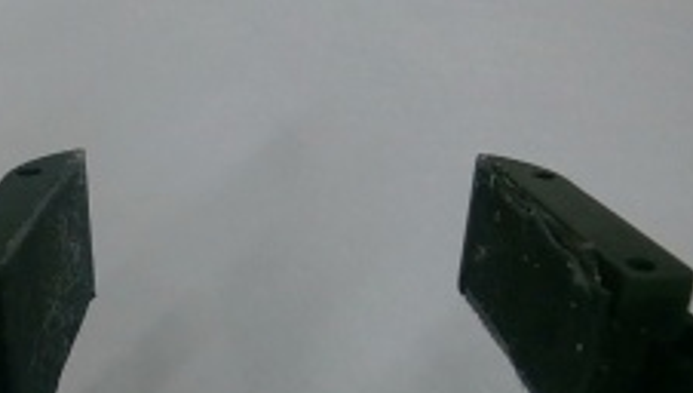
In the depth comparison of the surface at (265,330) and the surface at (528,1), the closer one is the surface at (265,330).
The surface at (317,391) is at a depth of 14.9 centimeters.
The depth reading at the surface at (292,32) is 18.7 centimeters.
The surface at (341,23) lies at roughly 19.1 centimeters from the camera.
